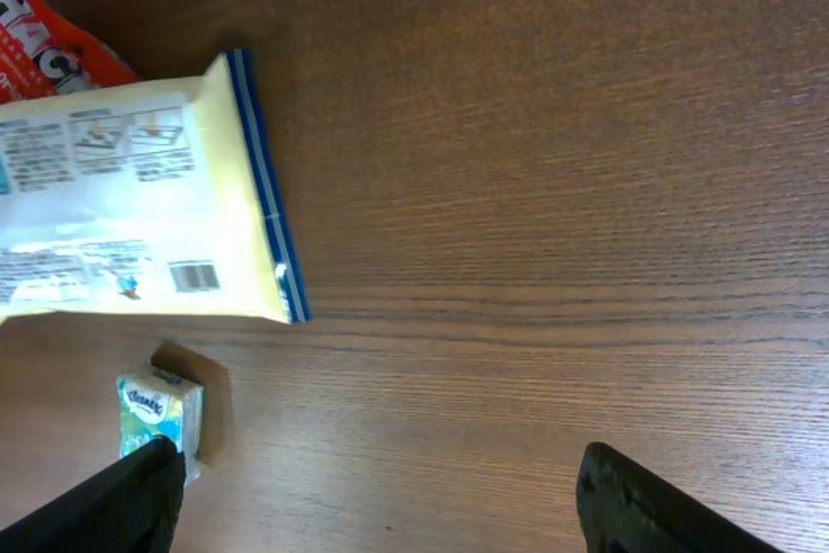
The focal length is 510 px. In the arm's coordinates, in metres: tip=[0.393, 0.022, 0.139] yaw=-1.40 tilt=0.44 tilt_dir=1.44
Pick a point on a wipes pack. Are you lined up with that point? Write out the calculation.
Wipes pack: at (108, 185)
Spot straight below the gripper: (517, 269)
Offset right in the picture ≈ -0.201 m
Offset up in the picture ≈ 0.031 m
Picture right, in the arm's axes = (cos(yaw), sin(yaw)) = (cos(-1.40), sin(-1.40)) = (0.170, -0.985)
Picture up, in the arm's axes = (-sin(yaw), cos(yaw)) = (0.985, 0.170)
Move = offset right × picture right + offset up × picture up = -0.201 × (0.170, -0.985) + 0.031 × (0.985, 0.170) = (-0.004, 0.203) m
New position = tip + move = (0.393, 0.022) + (-0.004, 0.203) = (0.389, 0.225) m
Distance to move = √((-0.004)² + 0.203²) = 0.203 m
Lined up (within 0.02 m)? 0.203 ≥ 0.02, so no
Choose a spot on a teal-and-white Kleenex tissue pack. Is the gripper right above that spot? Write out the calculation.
Teal-and-white Kleenex tissue pack: at (160, 398)
Spot straight below the gripper: (517, 269)
Offset right in the picture ≈ -0.207 m
Offset up in the picture ≈ -0.104 m
Picture right, in the arm's axes = (cos(yaw), sin(yaw)) = (cos(-1.40), sin(-1.40)) = (0.170, -0.985)
Picture up, in the arm's axes = (-sin(yaw), cos(yaw)) = (0.985, 0.170)
Move = offset right × picture right + offset up × picture up = -0.207 × (0.170, -0.985) + (-0.104) × (0.985, 0.170) = (-0.138, 0.186) m
New position = tip + move = (0.393, 0.022) + (-0.138, 0.186) = (0.255, 0.208) m
Distance to move = √((-0.138)² + 0.186²) = 0.232 m
Lined up (within 0.02 m)? 0.232 ≥ 0.02, so no
